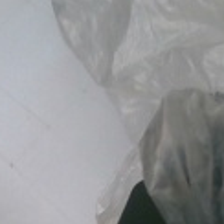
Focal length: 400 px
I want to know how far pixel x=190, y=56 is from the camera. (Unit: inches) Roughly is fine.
7 inches.

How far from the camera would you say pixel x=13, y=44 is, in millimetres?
It's 296 millimetres away.

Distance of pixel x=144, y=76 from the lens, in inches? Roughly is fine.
Close to 8 inches.

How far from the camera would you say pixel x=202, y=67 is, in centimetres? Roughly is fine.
I'd estimate 18 centimetres.

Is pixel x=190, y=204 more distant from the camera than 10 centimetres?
no

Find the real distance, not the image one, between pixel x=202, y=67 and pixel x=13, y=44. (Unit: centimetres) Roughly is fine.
My estimate is 16 centimetres.

